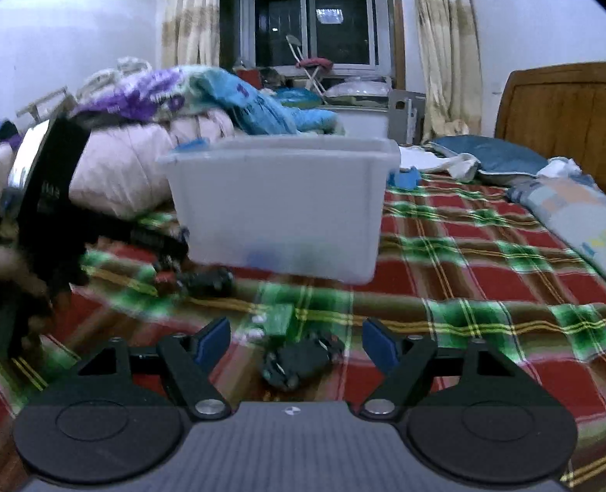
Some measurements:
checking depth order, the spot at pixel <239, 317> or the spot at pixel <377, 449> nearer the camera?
The spot at pixel <377, 449>.
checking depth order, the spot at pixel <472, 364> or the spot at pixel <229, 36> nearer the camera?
The spot at pixel <472, 364>.
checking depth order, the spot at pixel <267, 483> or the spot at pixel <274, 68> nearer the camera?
The spot at pixel <267, 483>.
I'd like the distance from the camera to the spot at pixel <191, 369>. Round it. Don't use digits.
Seven centimetres.
